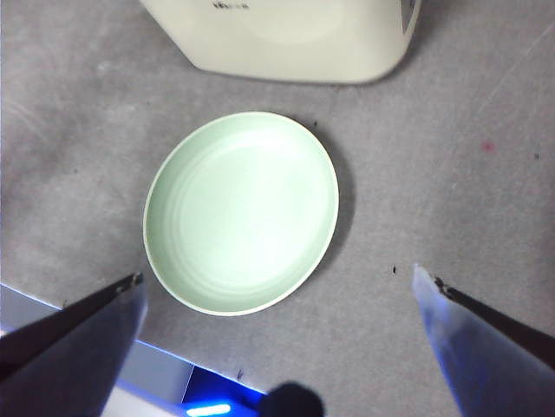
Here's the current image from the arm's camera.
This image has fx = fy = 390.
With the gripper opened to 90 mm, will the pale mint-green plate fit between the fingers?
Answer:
Nope.
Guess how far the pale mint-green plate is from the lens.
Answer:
About 391 mm.
